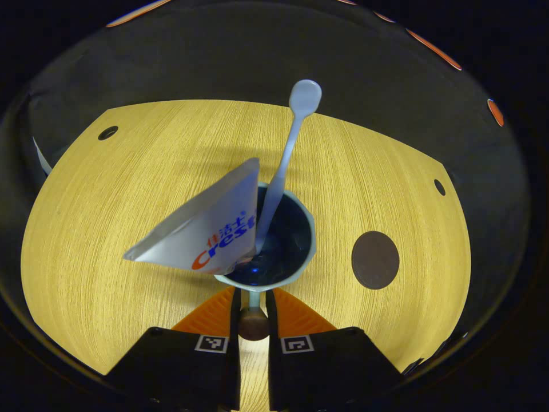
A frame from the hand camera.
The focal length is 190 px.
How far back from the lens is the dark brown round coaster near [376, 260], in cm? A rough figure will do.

about 21 cm

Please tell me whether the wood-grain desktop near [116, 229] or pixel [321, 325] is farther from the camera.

the wood-grain desktop near [116, 229]

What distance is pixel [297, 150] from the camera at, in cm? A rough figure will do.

about 27 cm

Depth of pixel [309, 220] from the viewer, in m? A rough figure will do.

about 0.13 m

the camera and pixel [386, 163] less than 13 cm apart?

no

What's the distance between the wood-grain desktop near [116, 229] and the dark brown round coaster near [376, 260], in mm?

about 343 mm

